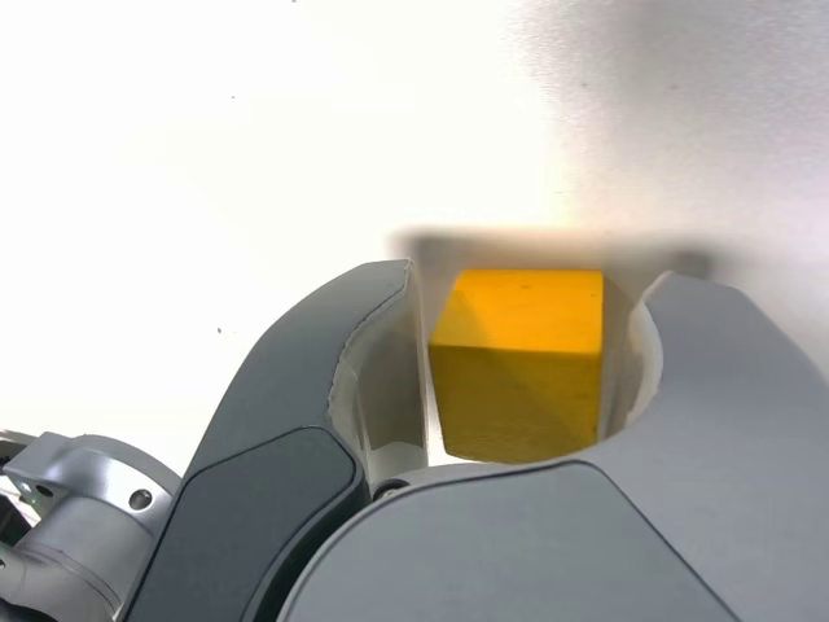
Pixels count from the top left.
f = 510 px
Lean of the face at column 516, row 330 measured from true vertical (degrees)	0°
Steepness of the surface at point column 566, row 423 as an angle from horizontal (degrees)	6°
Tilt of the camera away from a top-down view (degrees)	38°
